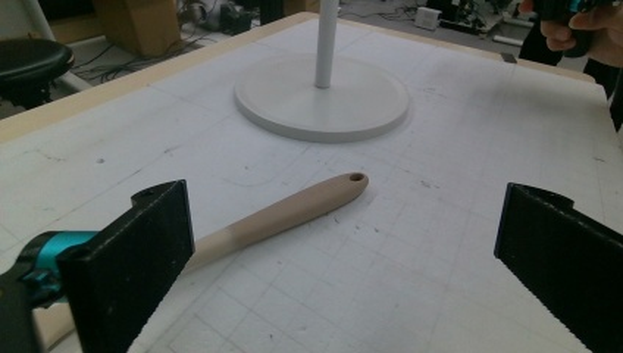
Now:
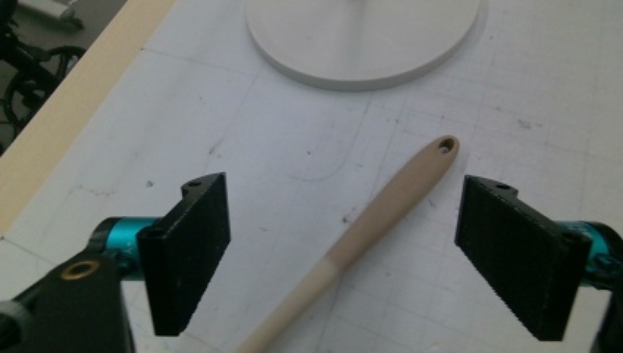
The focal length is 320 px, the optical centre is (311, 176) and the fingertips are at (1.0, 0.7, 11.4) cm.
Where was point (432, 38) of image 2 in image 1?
[367, 119]
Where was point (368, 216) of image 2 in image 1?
[275, 208]
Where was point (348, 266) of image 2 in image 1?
[245, 248]
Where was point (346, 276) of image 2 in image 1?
[240, 255]
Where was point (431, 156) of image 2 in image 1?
[341, 180]
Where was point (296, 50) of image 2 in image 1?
[264, 105]
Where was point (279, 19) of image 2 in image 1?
[260, 87]
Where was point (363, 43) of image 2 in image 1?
[316, 111]
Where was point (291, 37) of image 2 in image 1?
[264, 98]
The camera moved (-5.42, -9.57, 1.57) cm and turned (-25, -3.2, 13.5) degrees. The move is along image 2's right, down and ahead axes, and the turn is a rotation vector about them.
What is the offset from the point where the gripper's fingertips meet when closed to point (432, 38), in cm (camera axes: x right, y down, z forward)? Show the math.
Same point in image 1: (367, 119)
Lens distortion: small
With the camera's turn undone = (367, 119) rotated by (25, 3.2, -13.5) degrees = (362, -67)
Shift in y = -67 - 38 = -105 px
Pixels from centre = -67 - 176 = -243 px
Depth = (focal length * move down - pixels from centre * move ahead) / shift = (320 * (-9.57) - (-243) * 1.57) / (-105) = (-3062.4 - (-381.51)) / (-105) = -2680.89 / (-105) = 25.5 cm
Right of the camera = (x - centre x) * depth / focal length = (432 - 311) * 25.5 / 320 = 9.6 cm
Down from the camera = (y - centre y) * depth / focal length = (38 - 176) * 25.5 / 320 = -11.0 cm
Offset = (right, down, depth) - fingertips = (9.6, -11.0, 25.5) - (1.0, 0.7, 11.4) = (8.6, -11.7, 14.1) cm
Would closing now pinch that exact spot? no
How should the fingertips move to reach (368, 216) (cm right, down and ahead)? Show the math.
Same point in image 1: (275, 208)
Lens distortion: small
With the camera's turn undone = (275, 208) rotated by (25, 3.2, -13.5) degrees = (284, 72)
Shift in y = 72 - 216 = -144 px
Pixels from centre = 72 - 176 = -104 px
Depth = (focal length * move down - pixels from centre * move ahead) / shift = (320 * (-9.57) - (-104) * 1.57) / (-144) = (-3062.4 - (-163.28)) / (-144) = -2899.12 / (-144) = 20.1 cm
Right of the camera = (x - centre x) * depth / focal length = (368 - 311) * 20.1 / 320 = 3.6 cm
Down from the camera = (y - centre y) * depth / focal length = (216 - 176) * 20.1 / 320 = 2.5 cm
Offset = (right, down, depth) - fingertips = (3.6, 2.5, 20.1) - (1.0, 0.7, 11.4) = (2.6, 1.8, 8.7) cm
Would closing now pinch that exact spot? no
